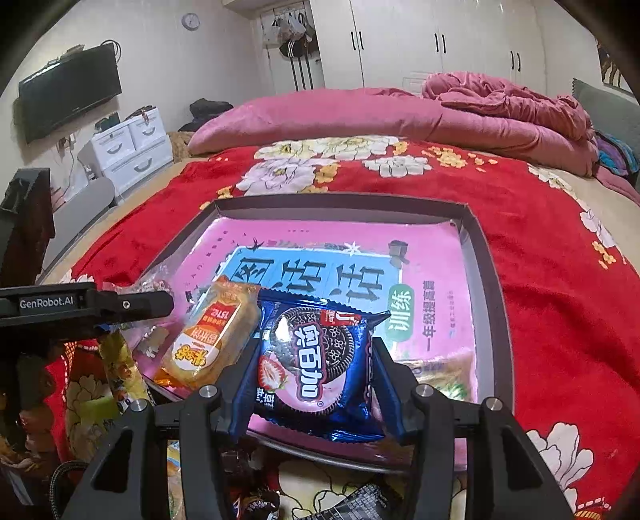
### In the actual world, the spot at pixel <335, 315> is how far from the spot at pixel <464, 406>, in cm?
6.9 centimetres

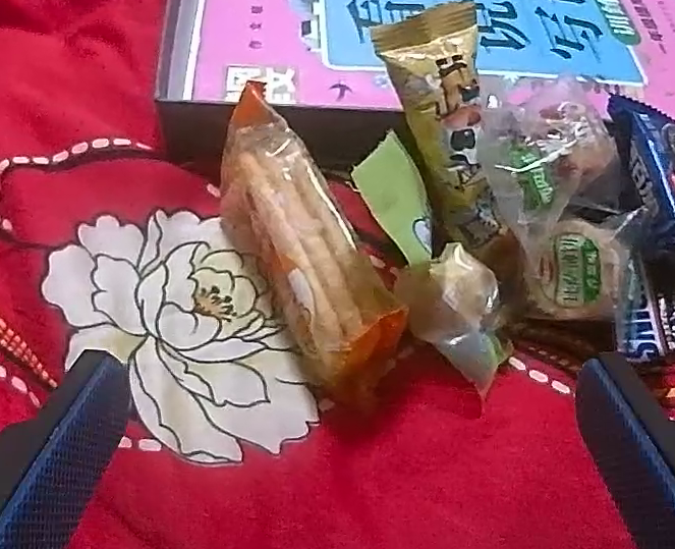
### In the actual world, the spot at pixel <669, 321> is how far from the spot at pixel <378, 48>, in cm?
13.7 centimetres

